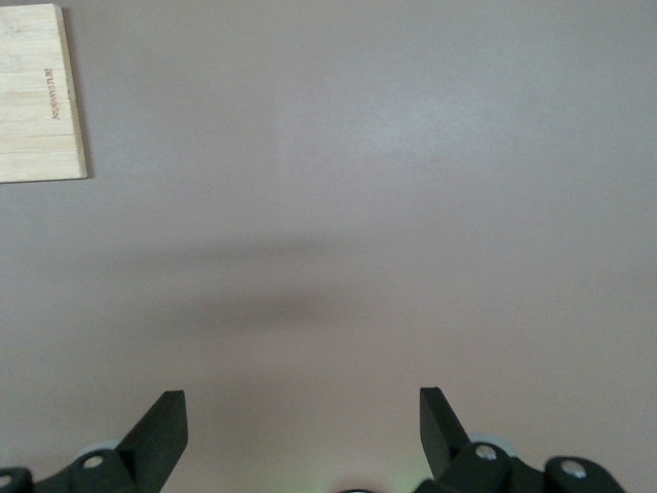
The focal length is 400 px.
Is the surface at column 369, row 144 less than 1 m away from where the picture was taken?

Yes

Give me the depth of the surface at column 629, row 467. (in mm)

Approximately 643 mm

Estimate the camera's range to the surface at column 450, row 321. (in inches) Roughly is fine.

Approximately 24 in

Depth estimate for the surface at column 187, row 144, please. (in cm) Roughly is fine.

Approximately 59 cm

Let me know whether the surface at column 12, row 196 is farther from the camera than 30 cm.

Yes

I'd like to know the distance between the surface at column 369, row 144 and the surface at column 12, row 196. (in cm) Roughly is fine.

Approximately 56 cm

